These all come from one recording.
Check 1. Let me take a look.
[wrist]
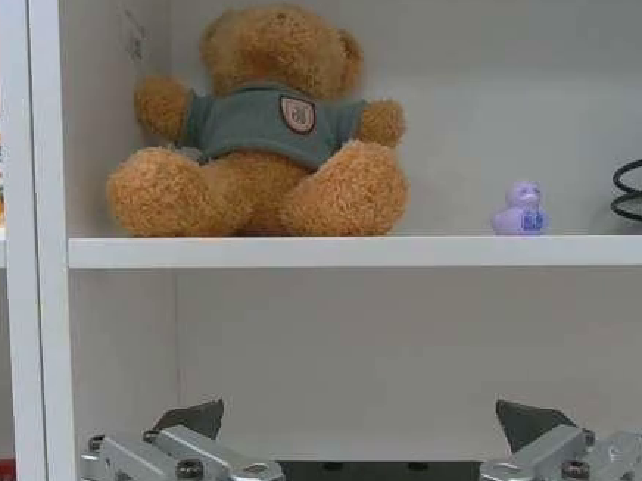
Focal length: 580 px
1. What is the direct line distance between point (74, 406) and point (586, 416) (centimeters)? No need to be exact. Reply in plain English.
~49 centimeters
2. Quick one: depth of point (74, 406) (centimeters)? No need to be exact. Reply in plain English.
Somewhere near 36 centimeters.
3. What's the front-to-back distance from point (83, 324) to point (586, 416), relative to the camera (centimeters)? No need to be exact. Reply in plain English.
Just about 21 centimeters.
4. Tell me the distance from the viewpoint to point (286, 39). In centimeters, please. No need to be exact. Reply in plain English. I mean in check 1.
Looks like 47 centimeters.
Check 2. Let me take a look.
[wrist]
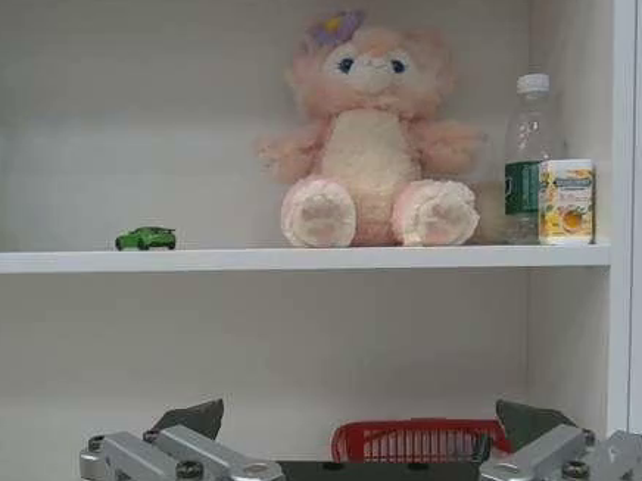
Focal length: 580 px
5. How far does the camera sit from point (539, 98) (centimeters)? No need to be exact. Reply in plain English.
I'd estimate 62 centimeters.
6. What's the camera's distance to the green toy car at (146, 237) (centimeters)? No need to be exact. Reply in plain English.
Around 60 centimeters.
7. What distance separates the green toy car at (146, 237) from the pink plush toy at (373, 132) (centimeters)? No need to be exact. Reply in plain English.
26 centimeters
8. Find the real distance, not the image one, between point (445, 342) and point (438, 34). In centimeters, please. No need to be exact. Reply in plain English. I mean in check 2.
Straight line: 38 centimeters.
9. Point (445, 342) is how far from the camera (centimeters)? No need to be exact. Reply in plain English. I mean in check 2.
It's roughly 75 centimeters from the lens.
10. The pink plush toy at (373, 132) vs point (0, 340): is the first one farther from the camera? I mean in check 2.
no
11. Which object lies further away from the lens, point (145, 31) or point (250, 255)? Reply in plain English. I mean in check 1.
Point (145, 31) is the farther one.
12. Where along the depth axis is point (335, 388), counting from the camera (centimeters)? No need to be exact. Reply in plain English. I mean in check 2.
76 centimeters from the camera.
